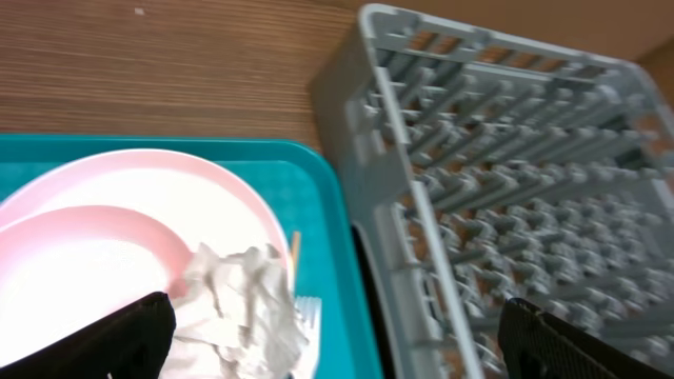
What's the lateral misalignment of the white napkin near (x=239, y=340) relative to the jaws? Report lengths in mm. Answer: 49 millimeters left.
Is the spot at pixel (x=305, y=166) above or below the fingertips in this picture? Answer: Above.
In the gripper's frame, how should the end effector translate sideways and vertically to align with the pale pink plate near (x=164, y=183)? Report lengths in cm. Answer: 12.4 centimeters left, 3.1 centimeters down.
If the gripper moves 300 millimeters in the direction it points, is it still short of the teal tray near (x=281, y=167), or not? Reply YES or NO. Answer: NO.
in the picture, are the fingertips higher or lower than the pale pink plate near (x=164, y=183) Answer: Lower.
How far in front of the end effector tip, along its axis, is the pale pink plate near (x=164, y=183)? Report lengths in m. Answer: 0.151 meters.
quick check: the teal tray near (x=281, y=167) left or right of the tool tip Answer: Left.
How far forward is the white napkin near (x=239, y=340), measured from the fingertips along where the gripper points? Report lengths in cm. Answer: 5.1 centimeters.
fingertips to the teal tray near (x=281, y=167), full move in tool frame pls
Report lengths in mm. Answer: 50 millimeters left, 44 millimeters down, 213 millimeters forward.
